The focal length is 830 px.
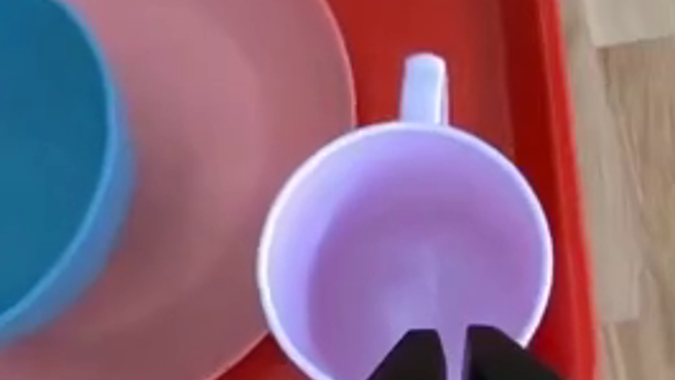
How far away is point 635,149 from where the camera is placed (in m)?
0.337

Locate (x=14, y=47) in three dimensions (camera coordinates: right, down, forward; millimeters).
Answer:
(-129, -57, 337)

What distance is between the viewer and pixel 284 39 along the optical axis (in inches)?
14.38

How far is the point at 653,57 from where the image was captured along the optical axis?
1.149ft

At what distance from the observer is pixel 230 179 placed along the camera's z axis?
354 millimetres

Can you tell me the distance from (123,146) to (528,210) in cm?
14.4

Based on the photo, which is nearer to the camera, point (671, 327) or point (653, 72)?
point (671, 327)

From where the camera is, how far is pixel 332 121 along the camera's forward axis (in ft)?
1.141

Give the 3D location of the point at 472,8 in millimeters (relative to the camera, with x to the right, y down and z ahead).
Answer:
(60, -80, 368)

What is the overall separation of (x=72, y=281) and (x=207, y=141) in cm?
9.9

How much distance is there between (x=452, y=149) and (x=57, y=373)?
185mm

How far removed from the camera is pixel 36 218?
13.76 inches

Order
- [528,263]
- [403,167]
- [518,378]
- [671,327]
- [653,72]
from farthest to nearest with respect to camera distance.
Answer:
[653,72]
[671,327]
[403,167]
[528,263]
[518,378]

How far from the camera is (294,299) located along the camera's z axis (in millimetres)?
268

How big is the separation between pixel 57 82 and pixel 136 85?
0.152ft

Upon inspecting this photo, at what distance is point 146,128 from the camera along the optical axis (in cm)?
37.0

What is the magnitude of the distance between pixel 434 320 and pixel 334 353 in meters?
0.046

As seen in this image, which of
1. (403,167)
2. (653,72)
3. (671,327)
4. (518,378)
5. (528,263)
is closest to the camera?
(518,378)

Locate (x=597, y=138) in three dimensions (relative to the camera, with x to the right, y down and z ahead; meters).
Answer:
(0.108, -0.021, 0.341)

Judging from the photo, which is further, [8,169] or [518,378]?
[8,169]

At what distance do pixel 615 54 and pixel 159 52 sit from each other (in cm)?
20.2

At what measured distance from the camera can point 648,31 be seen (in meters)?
0.355

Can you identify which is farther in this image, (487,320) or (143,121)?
(143,121)
